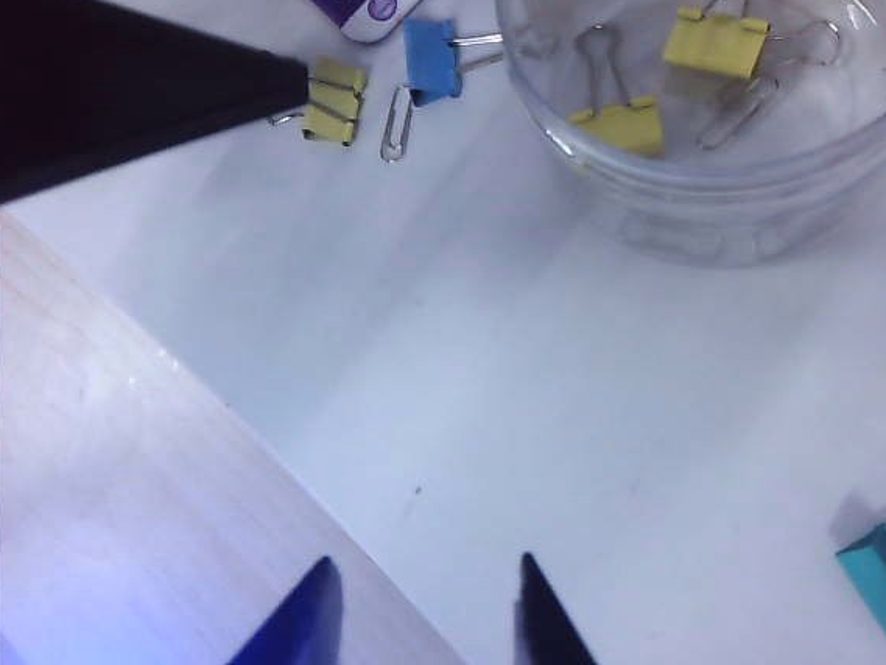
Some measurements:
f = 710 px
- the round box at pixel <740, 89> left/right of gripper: Right
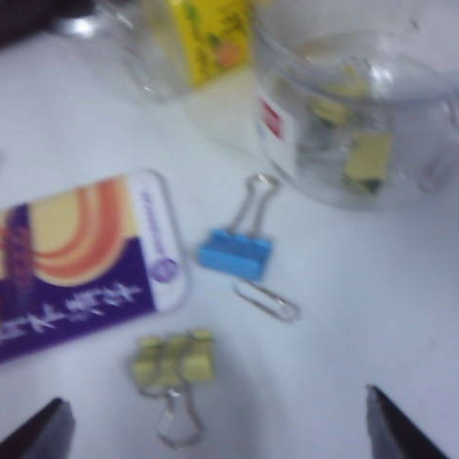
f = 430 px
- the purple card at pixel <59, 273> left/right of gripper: Left
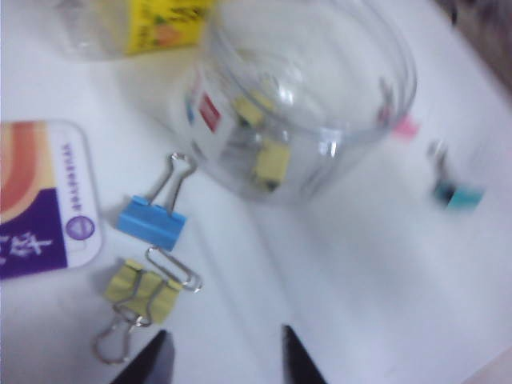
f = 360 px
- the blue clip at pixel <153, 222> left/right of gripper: Left
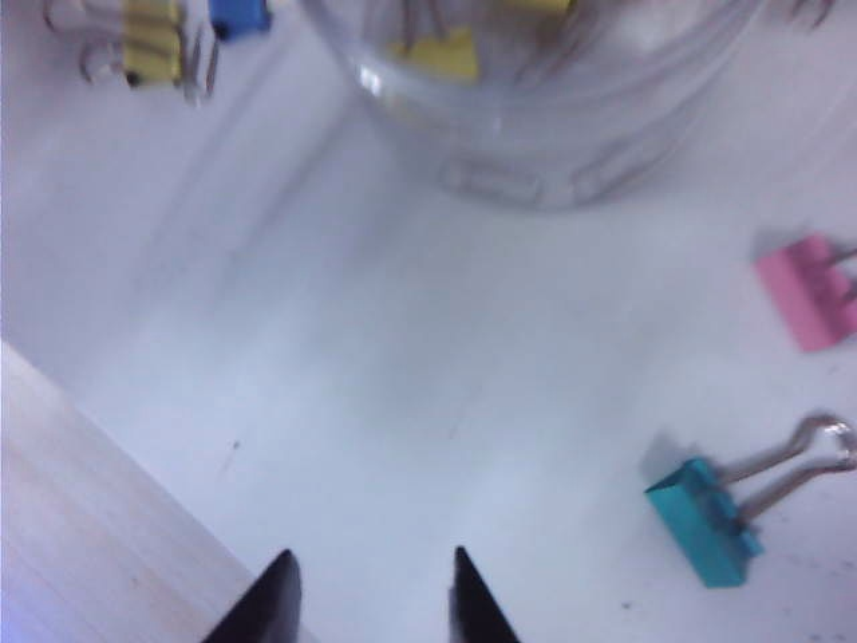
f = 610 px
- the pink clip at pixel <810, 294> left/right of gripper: Right
